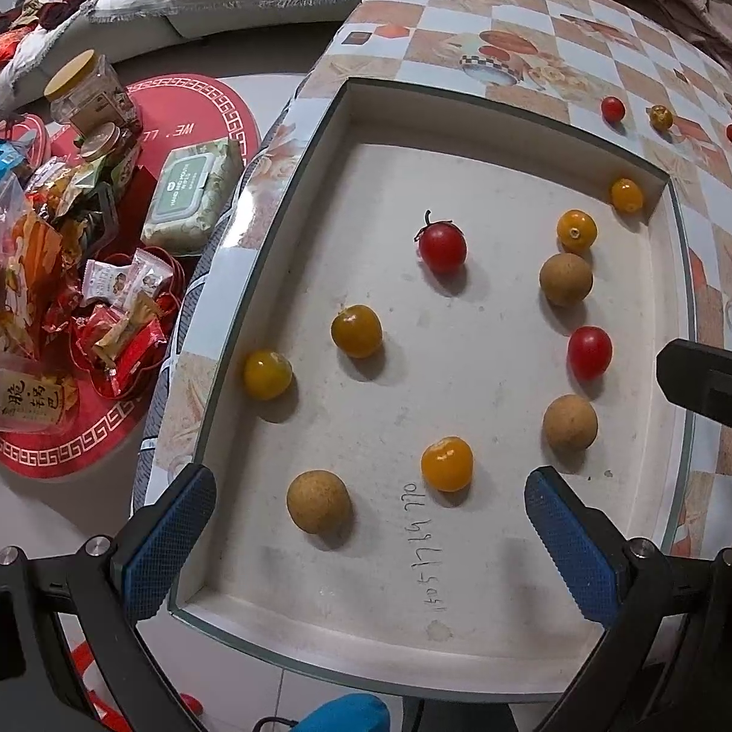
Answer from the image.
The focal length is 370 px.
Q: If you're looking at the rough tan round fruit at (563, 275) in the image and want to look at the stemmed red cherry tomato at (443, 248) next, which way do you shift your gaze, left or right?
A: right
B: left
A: B: left
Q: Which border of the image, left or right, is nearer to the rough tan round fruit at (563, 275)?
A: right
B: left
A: A: right
